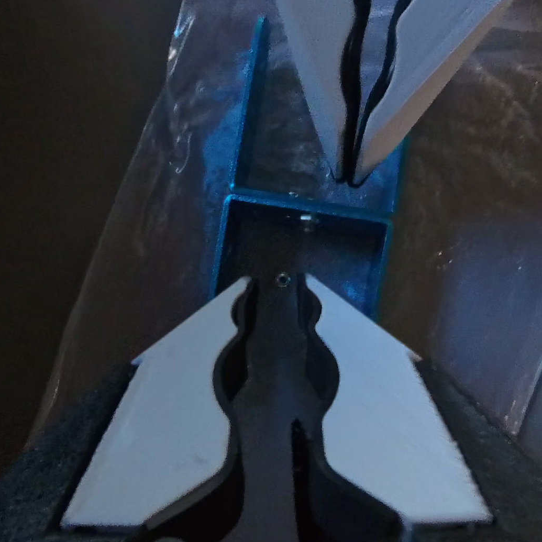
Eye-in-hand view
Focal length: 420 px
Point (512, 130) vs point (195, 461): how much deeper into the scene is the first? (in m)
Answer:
approx. 0.097 m
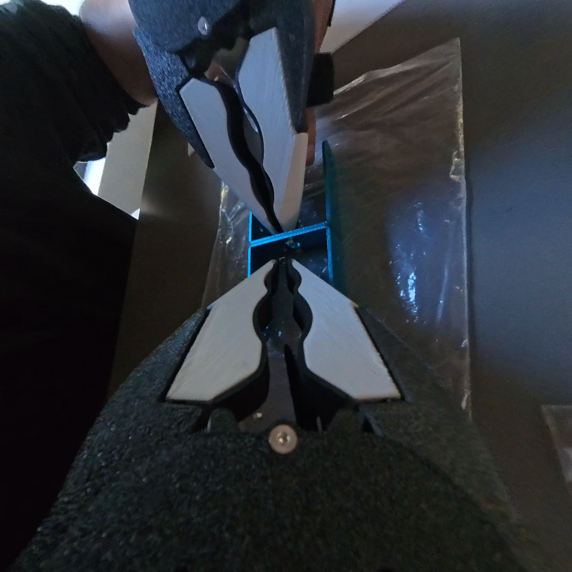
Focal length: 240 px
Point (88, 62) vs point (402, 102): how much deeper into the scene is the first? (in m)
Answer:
approx. 0.115 m
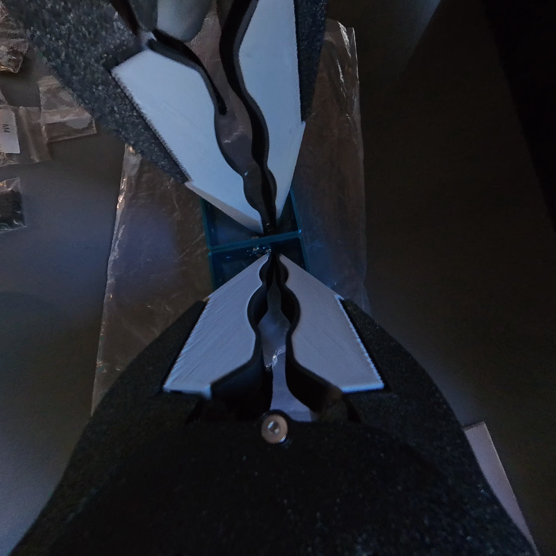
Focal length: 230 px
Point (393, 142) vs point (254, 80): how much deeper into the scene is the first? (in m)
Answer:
approx. 0.085 m
